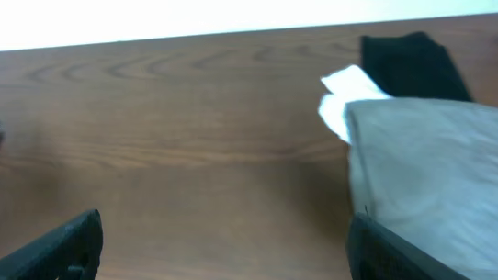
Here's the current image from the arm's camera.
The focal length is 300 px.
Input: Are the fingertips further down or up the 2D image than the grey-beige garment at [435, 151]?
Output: Down.
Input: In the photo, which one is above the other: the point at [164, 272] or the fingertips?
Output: The fingertips.
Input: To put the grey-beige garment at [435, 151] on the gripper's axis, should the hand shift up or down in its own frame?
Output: Down.
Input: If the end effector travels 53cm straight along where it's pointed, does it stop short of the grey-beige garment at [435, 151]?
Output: no
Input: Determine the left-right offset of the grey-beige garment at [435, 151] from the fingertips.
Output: 28.7cm to the right.
